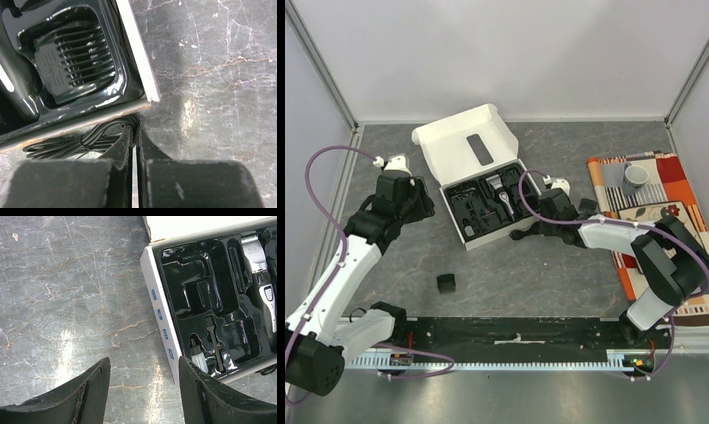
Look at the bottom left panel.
Relative to my fingers, the black-and-silver clipper located at (260, 277) is on my right.
Along the tool axis, the black-and-silver clipper located at (260, 277) sits beyond the tool tip by 18.6 cm.
